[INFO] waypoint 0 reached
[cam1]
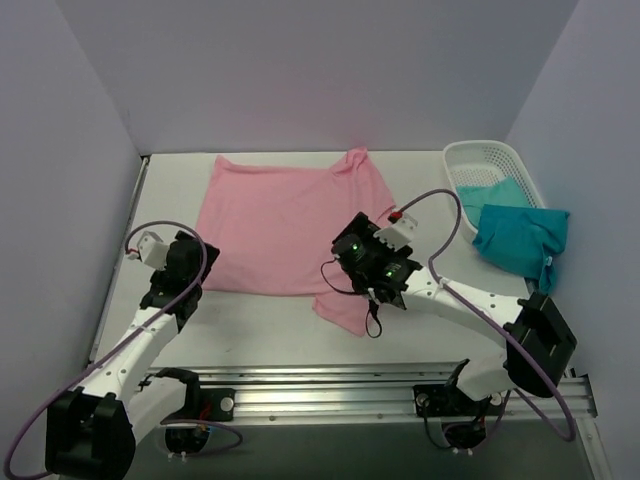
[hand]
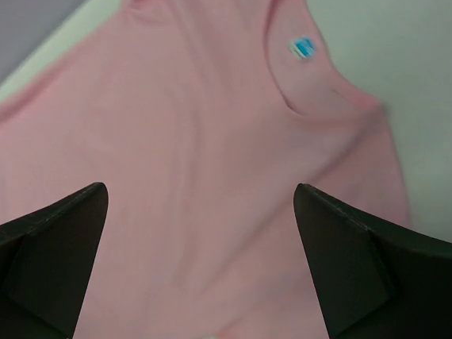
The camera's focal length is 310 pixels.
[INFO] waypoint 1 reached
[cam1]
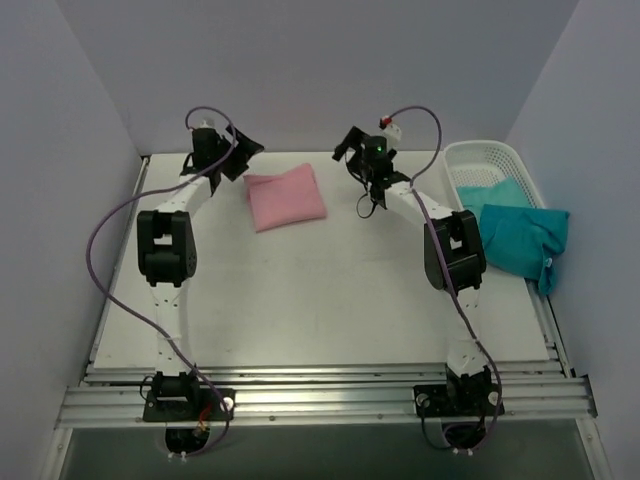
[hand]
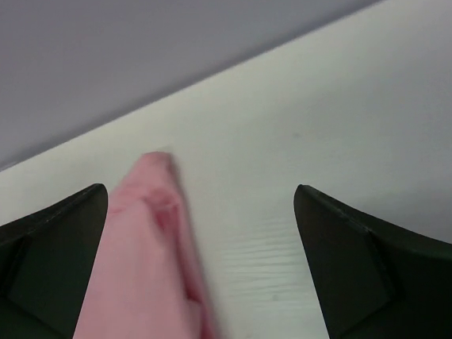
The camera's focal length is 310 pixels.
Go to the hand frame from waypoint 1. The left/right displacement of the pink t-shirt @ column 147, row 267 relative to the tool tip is 5.3 cm left.
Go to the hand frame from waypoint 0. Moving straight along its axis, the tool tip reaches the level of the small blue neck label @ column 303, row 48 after 19.9 cm.
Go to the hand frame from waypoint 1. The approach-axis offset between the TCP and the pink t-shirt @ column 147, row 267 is 3.1 cm.
